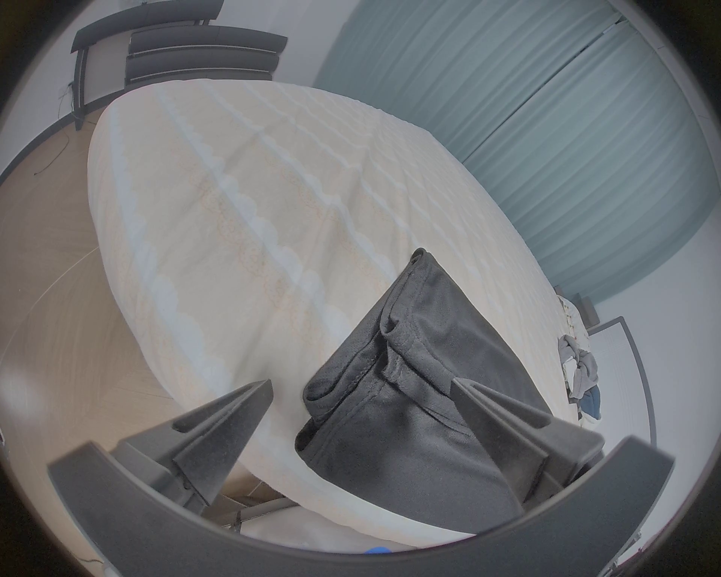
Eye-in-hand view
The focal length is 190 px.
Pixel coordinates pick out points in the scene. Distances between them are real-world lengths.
Input: how far the point at x=233, y=401 from the point at x=256, y=422
Output: 19 mm
Input: Calculate the distance from the point at x=268, y=265 to the point at x=352, y=167.
(A) 112 mm (B) 303 mm (C) 184 mm (D) 497 mm
Output: (C)
Input: Give me the range from the camera to the point at x=352, y=167.
(A) 113 mm (B) 225 mm
Output: (B)
Input: please estimate depth for the point at x=256, y=422
(A) 37 mm (B) 146 mm (C) 73 mm
Output: (C)
Input: Need the camera-distance difference: the point at x=356, y=185 minus the point at x=268, y=265.
(A) 93 mm (B) 43 mm (C) 20 mm
Output: (A)
Input: Which one is less deep in the scene, the point at x=246, y=261 or the point at x=189, y=339?
(A) the point at x=246, y=261 (B) the point at x=189, y=339
Output: (B)
Input: Estimate the real-world distance between the point at x=356, y=185 and the point at x=246, y=261.
(A) 159 mm (B) 100 mm
Output: (A)
